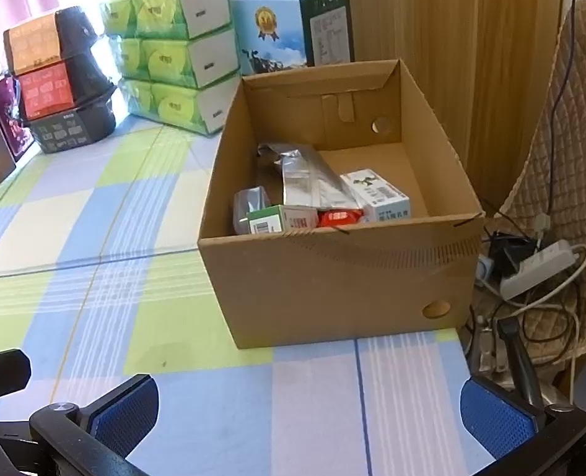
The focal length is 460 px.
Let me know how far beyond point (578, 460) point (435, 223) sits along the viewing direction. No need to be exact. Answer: 0.25 metres
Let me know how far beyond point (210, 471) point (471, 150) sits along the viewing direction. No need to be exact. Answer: 0.68 metres
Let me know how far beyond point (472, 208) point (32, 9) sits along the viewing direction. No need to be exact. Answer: 1.06 metres
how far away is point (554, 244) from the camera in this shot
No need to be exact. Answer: 0.77 metres
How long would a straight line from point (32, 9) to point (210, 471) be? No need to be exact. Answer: 1.77 metres
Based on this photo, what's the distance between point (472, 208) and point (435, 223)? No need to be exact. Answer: 0.04 metres
